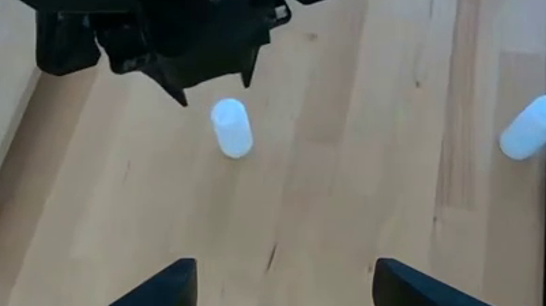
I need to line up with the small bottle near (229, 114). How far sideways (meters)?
Probably 0.024 m left.
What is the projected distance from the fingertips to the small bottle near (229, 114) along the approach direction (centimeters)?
About 29.7 cm.
